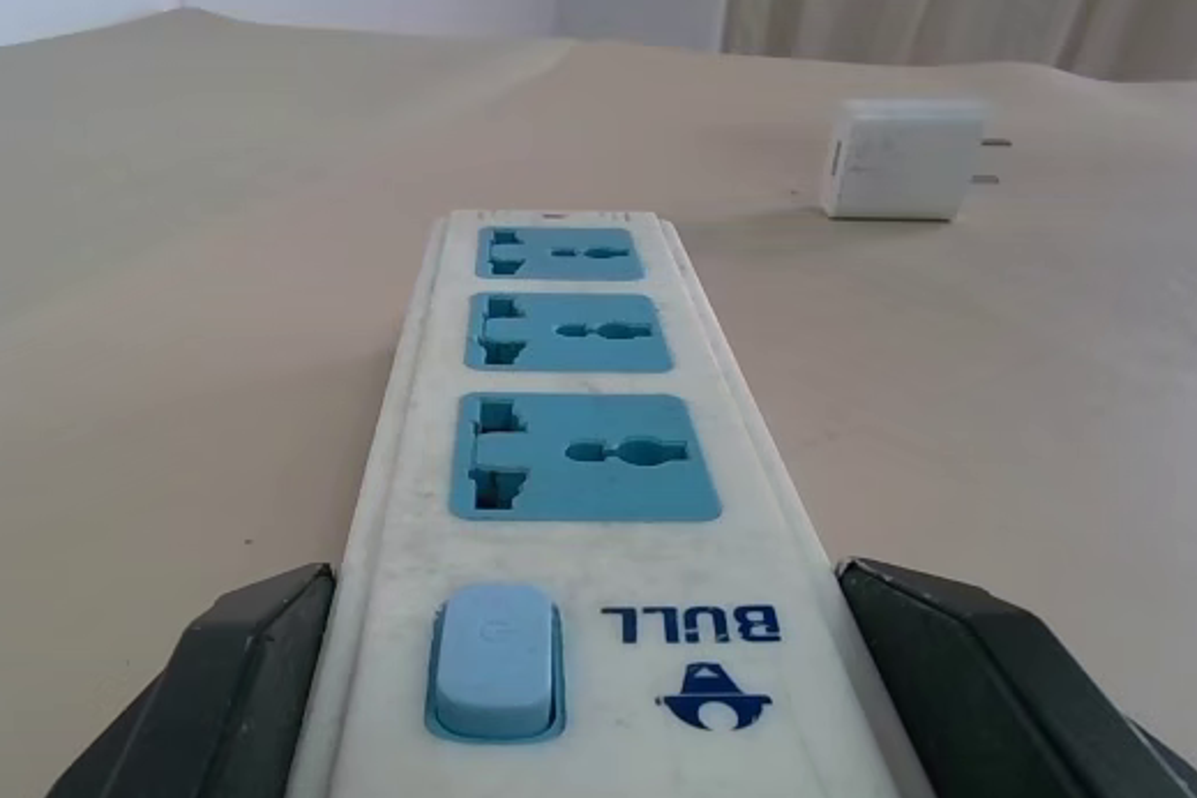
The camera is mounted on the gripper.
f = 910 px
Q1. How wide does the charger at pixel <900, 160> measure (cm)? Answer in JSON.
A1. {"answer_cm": 5}

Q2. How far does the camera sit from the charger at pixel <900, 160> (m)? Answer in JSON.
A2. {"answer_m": 0.30}

